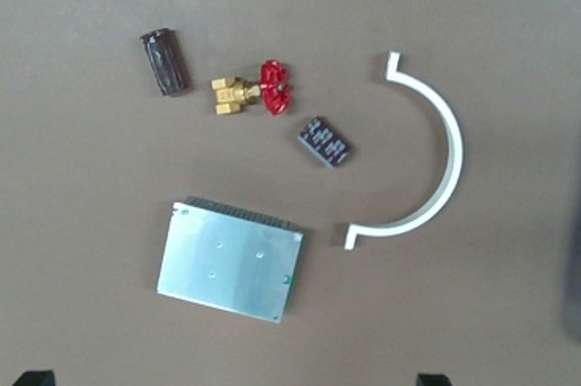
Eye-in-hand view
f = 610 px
<question>Turn the photo upside down with a half-turn. Is the capacitor then to the left or right of the white curved bracket?
1) left
2) right</question>
<answer>2</answer>
<question>Of left or right, which half of the picture contains the capacitor?
1) left
2) right</question>
<answer>1</answer>
<question>From the camera's view, can you rule out the white curved bracket being to the right of the red valve?
1) yes
2) no</question>
<answer>2</answer>
<question>Starting a slow upward pan at the bottom of the picture, which would a viewer see before the other: the red valve or the white curved bracket?
1) the red valve
2) the white curved bracket</question>
<answer>2</answer>
